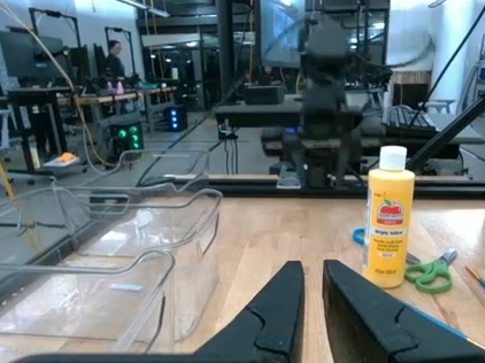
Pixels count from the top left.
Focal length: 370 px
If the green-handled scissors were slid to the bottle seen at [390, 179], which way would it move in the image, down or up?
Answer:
up
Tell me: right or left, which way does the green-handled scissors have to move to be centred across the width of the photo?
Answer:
left
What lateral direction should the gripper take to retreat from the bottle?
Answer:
left
